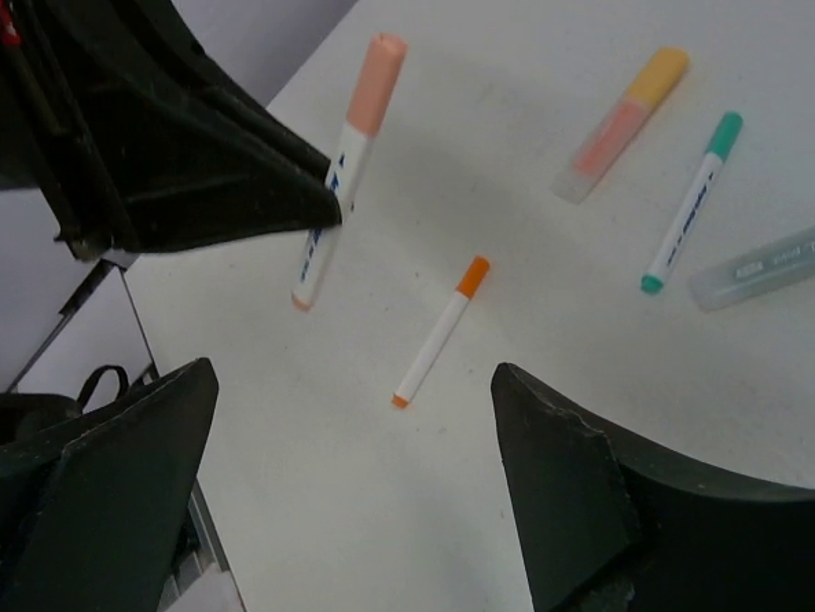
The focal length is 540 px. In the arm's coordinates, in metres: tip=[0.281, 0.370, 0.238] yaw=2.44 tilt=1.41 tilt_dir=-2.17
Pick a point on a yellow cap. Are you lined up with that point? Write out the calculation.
Yellow cap: at (664, 70)
Going straight down, the gripper lands at: (562, 495)
Offset right in the picture ≈ 0.117 m
Offset up in the picture ≈ 0.256 m
Picture right, in the arm's axes = (cos(yaw), sin(yaw)) = (cos(2.44), sin(2.44)) = (-0.764, 0.645)
Picture up, in the arm's axes = (-sin(yaw), cos(yaw)) = (-0.645, -0.764)
Move = offset right · picture right + offset up · picture up = 0.117 · (-0.764, 0.645) + 0.256 · (-0.645, -0.764) = (-0.255, -0.120) m
New position = tip + move = (0.281, 0.370) + (-0.255, -0.120) = (0.026, 0.250) m
Distance to move = √((-0.255)² + (-0.120)²) = 0.282 m
Lined up (within 0.02 m)? 0.282 ≥ 0.02, so no
